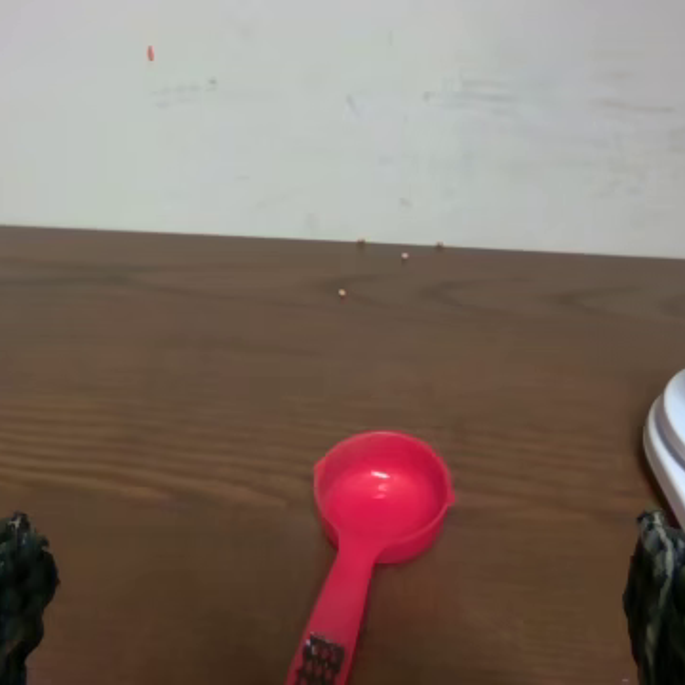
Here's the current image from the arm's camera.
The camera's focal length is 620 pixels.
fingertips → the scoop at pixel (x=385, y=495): 225 mm
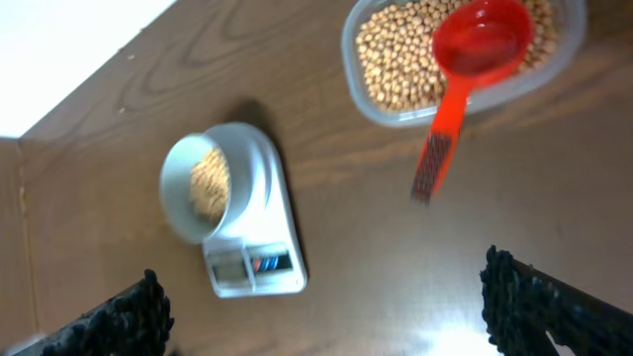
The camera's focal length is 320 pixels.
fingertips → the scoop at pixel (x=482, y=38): 243 mm
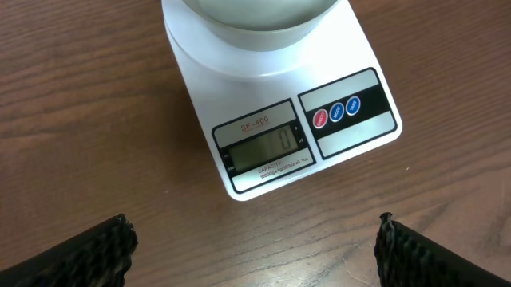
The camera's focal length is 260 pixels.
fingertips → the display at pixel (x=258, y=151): 110 mm
